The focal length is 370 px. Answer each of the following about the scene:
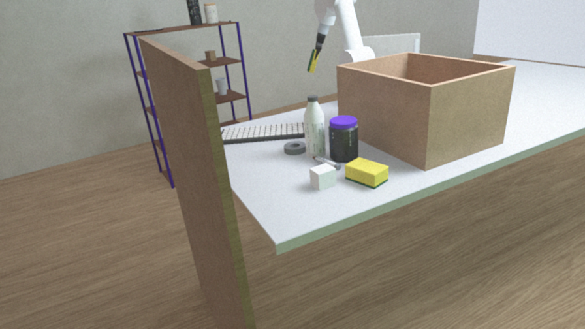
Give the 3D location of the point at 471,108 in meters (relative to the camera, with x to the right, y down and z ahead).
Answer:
(0.457, -0.143, 0.947)

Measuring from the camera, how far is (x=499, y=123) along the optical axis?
3.355 ft

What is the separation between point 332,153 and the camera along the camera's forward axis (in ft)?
3.425

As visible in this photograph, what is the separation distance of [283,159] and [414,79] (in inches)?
22.31

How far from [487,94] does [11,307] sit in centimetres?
200.3

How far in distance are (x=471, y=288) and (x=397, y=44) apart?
1386 millimetres

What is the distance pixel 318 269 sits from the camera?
164.8 cm

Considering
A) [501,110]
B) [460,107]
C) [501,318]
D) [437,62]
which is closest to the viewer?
[460,107]

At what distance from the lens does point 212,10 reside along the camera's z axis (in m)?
2.332

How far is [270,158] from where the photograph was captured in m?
1.111

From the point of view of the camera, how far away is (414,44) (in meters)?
2.132

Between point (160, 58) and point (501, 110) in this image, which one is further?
point (501, 110)

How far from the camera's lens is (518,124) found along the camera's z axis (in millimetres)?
1186

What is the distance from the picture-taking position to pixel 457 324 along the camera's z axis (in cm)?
132.8

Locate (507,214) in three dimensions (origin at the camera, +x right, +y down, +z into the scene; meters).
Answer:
(1.106, 0.257, 1.901)

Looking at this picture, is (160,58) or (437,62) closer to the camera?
(160,58)

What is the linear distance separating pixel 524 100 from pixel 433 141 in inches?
28.76

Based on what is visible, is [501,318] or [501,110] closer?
[501,110]

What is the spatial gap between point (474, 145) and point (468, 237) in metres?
0.918

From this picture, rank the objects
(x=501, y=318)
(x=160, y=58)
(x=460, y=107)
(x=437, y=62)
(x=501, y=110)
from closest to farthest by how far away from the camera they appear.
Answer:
(x=160, y=58) < (x=460, y=107) < (x=501, y=110) < (x=437, y=62) < (x=501, y=318)

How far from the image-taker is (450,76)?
45.25 inches

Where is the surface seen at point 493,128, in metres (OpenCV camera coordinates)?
(0.553, -0.098, 1.019)

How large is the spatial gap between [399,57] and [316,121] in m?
0.458
